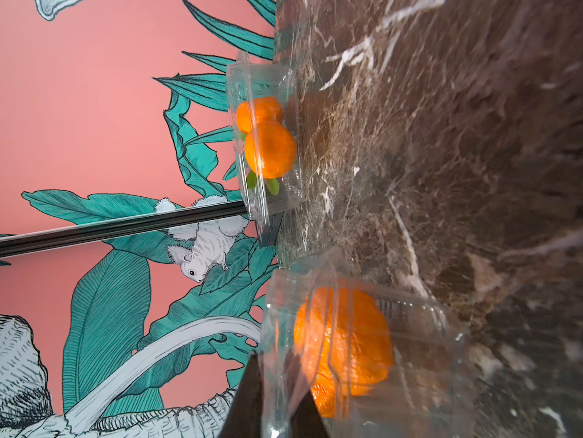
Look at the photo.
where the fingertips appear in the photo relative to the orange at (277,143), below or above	below
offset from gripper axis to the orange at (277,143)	right: 6 millimeters and up: 41 millimeters
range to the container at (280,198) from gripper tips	223 millimeters
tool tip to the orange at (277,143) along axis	225 millimeters
